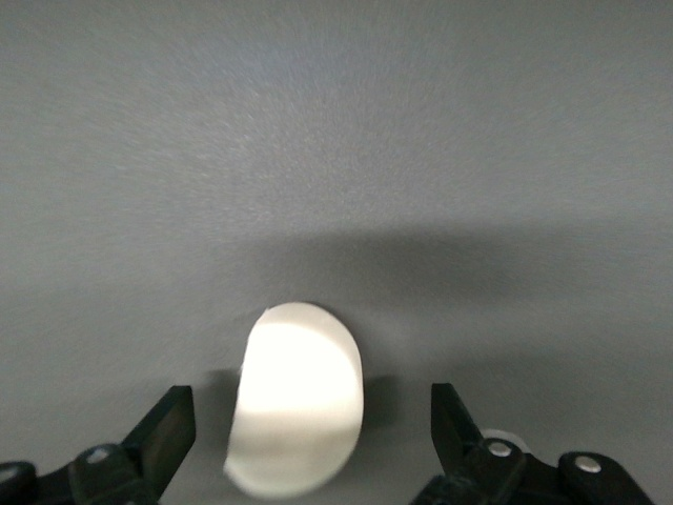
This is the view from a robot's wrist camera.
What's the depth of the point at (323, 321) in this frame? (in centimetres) 14.5 cm
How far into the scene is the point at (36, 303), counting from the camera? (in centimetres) 15.7 cm
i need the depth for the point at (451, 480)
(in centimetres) 8.9 cm
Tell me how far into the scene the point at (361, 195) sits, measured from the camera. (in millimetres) 152 mm
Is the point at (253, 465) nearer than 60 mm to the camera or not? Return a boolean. false
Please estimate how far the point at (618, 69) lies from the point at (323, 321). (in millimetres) 141 mm
